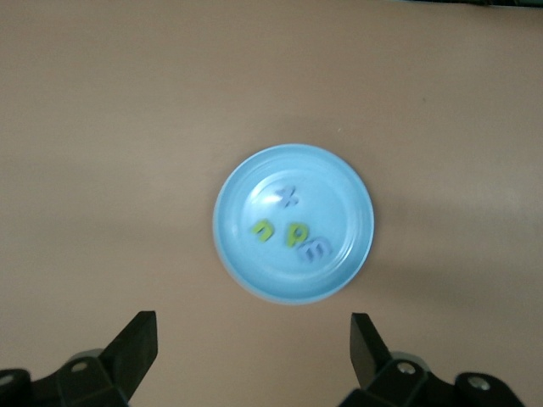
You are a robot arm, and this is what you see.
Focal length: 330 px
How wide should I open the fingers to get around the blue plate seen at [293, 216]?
roughly 19.9 cm
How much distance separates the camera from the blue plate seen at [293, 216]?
roughly 42.8 cm
